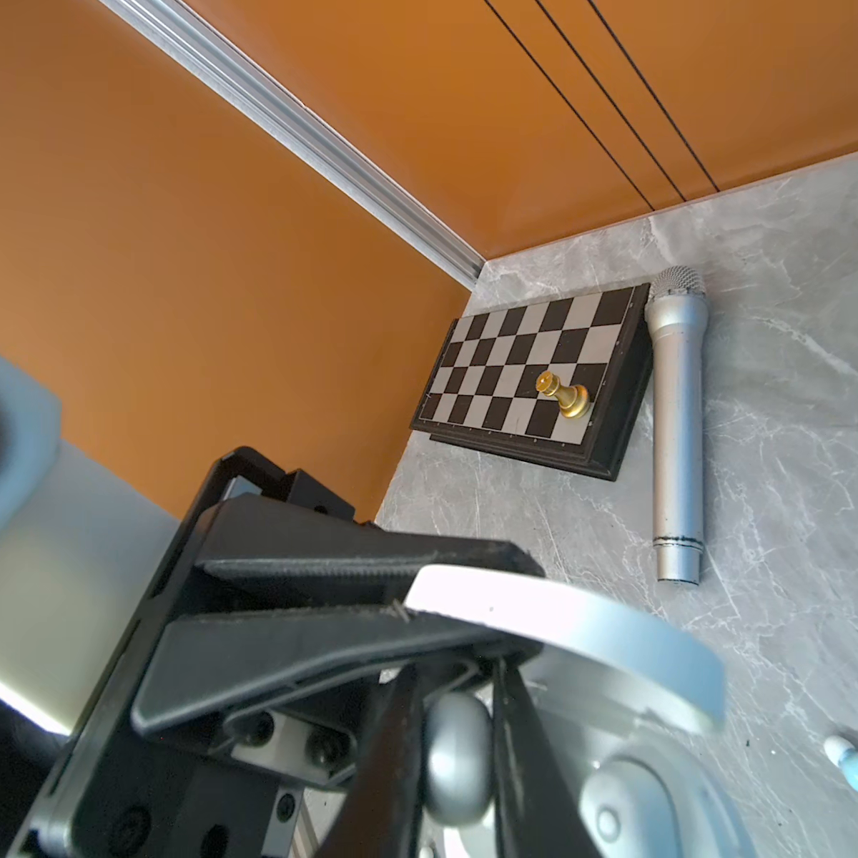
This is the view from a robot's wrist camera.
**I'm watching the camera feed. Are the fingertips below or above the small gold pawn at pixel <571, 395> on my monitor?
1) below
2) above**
1

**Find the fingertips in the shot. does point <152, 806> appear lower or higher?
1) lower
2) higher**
1

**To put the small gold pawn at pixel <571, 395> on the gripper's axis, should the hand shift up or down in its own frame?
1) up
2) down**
2

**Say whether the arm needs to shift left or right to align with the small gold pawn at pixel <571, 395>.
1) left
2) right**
2

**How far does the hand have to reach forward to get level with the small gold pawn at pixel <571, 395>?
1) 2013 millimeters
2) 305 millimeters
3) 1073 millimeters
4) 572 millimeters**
2

